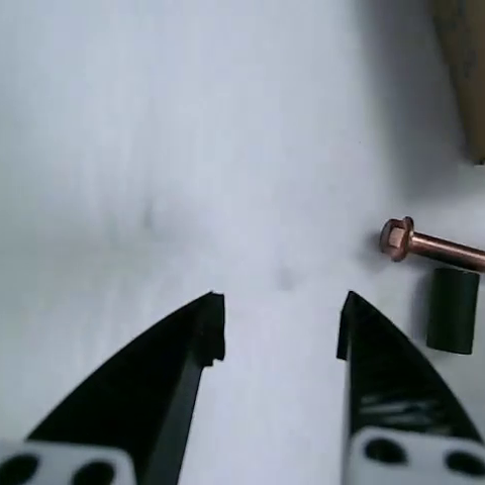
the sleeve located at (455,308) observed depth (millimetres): 188
